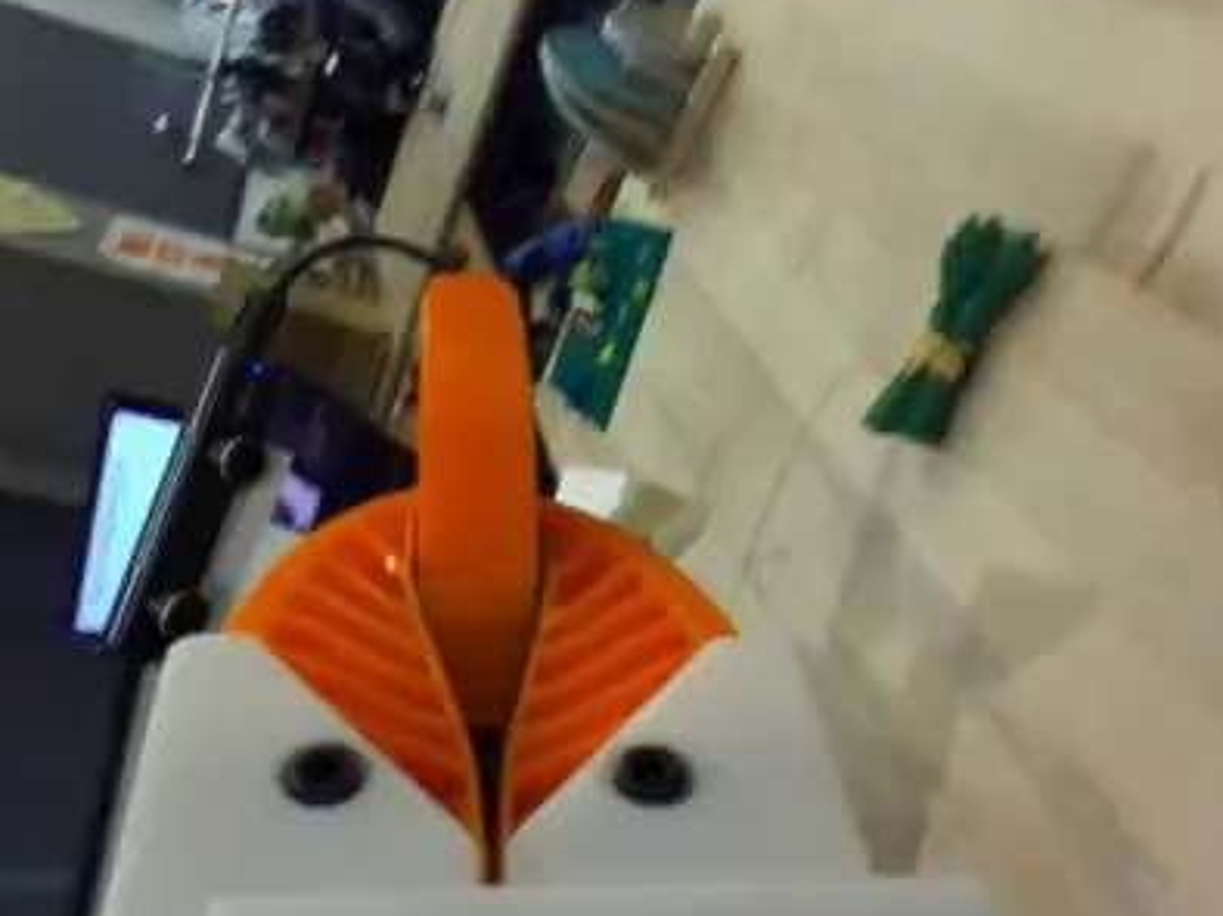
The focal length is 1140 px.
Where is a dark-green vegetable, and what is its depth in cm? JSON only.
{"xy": [957, 318], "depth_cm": 46.5}
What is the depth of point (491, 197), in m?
2.283
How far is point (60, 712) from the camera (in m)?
2.884
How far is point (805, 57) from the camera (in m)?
0.702
